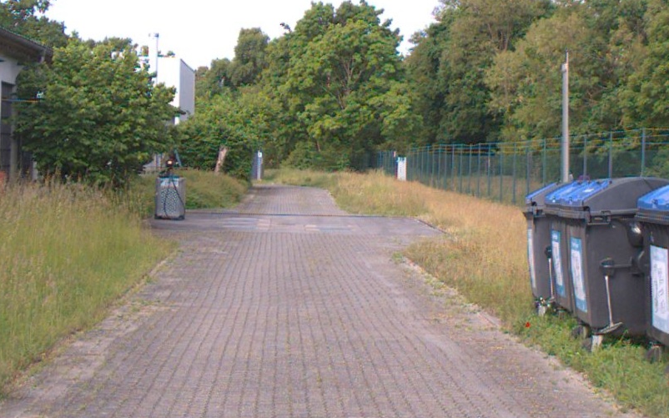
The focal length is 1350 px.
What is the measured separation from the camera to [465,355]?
11.8 m

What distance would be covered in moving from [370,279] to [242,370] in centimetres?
968

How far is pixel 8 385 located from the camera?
358 inches

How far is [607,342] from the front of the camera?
1116 cm

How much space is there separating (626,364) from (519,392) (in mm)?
997

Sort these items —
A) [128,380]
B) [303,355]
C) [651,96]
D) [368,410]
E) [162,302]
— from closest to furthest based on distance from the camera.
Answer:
1. [368,410]
2. [128,380]
3. [303,355]
4. [162,302]
5. [651,96]

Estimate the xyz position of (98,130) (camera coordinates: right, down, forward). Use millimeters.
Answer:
(-5432, -1726, 30903)

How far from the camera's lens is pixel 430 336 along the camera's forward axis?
13127 mm

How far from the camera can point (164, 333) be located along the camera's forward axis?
13.0 meters

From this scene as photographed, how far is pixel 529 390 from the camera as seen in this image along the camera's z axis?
996 centimetres

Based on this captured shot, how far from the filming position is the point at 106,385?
32.0ft

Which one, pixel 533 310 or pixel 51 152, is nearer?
pixel 533 310

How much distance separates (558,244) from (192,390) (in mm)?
4717

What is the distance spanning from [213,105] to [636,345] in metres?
67.0

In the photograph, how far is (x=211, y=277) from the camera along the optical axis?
2019 centimetres

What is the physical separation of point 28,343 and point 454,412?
12.6 feet

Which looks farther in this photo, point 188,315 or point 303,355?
point 188,315

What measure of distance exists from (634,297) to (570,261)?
137 cm

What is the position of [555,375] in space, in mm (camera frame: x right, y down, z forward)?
(1755, 1251, 10740)

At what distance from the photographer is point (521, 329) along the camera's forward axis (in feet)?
45.0

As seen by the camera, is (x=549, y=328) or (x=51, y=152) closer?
(x=549, y=328)

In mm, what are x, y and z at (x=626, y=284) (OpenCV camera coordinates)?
(2400, 594, 11115)

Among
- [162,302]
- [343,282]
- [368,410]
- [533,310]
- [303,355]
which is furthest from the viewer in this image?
[343,282]
